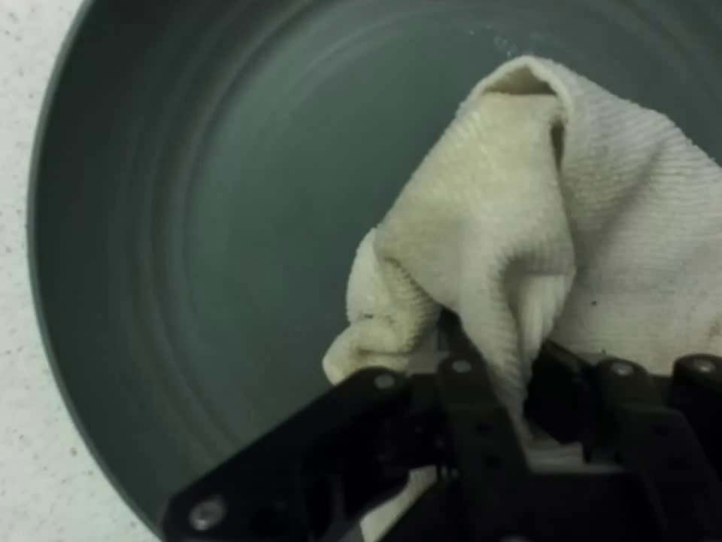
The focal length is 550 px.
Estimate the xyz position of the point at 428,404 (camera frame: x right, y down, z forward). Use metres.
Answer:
(0.015, 0.030, 0.122)

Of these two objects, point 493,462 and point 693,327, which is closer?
point 493,462

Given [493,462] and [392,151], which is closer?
[493,462]

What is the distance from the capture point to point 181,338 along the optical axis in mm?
198

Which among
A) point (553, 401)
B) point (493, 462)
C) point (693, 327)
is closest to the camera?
point (493, 462)

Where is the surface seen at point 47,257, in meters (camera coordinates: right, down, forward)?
(-0.096, -0.004, 0.172)

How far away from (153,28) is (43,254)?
7.6cm

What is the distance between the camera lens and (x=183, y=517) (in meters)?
0.083

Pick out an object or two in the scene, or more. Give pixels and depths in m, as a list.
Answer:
- towel [651,226]: 0.162 m

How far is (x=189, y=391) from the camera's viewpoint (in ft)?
0.651

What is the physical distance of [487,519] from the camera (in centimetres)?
7.4

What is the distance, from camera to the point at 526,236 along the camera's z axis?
140 mm

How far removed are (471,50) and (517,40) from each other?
1.4cm

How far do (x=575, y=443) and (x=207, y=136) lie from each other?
0.147m

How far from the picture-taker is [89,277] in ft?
0.594

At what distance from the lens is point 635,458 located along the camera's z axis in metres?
0.089

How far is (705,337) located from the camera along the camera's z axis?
0.175 metres

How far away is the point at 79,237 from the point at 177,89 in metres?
0.056
